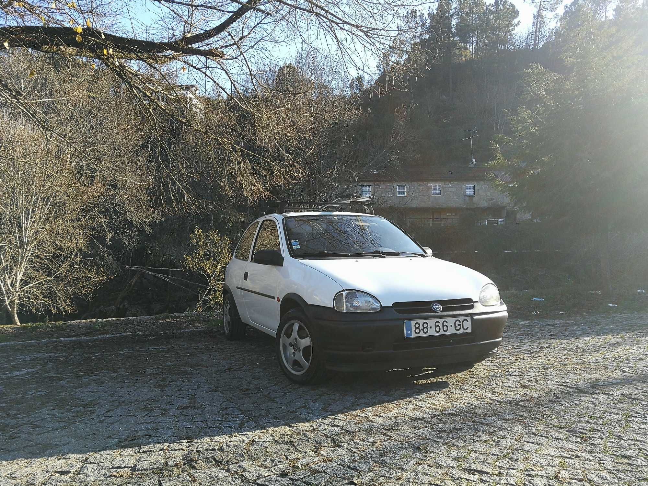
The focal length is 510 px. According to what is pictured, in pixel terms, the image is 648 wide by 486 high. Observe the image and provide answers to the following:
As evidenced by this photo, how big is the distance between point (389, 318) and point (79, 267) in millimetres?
15056

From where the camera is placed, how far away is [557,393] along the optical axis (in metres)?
4.40

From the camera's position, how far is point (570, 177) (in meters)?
14.5

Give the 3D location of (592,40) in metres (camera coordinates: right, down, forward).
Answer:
(8.23, -6.22, 15.69)

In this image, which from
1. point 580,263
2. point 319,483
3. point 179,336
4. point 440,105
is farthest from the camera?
point 440,105

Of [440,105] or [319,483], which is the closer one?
[319,483]

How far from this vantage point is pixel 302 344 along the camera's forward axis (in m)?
4.70

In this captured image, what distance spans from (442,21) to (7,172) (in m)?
11.3

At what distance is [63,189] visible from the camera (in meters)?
14.6

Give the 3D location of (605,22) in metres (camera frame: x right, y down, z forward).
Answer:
(10.11, -7.93, 18.42)

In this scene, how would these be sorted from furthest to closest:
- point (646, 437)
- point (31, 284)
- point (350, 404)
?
1. point (31, 284)
2. point (350, 404)
3. point (646, 437)

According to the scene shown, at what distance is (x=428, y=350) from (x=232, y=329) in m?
3.49

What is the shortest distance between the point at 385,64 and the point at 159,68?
11.3ft

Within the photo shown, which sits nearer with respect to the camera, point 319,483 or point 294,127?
point 319,483

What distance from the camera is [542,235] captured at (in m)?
28.8

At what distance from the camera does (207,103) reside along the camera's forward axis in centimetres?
845

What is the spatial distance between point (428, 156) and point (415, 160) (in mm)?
3992

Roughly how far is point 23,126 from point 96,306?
37.1 feet

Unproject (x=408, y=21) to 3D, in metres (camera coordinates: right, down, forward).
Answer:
(1.13, -2.97, 6.88)

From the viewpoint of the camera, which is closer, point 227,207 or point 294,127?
point 294,127

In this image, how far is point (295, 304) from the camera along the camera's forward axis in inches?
195

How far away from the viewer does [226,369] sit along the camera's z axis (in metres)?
5.56

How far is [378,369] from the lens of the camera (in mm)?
4312
